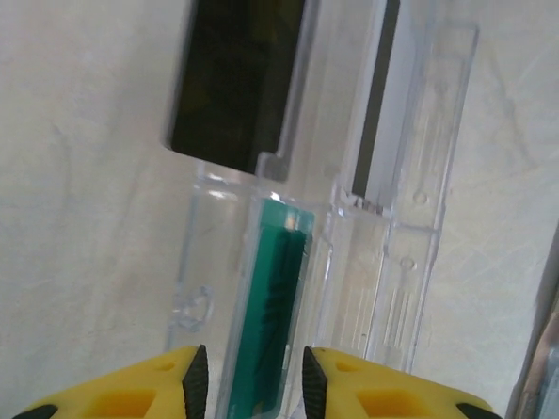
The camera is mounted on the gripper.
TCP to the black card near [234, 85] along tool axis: 6.6 cm.
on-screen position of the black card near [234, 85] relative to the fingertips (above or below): Above.
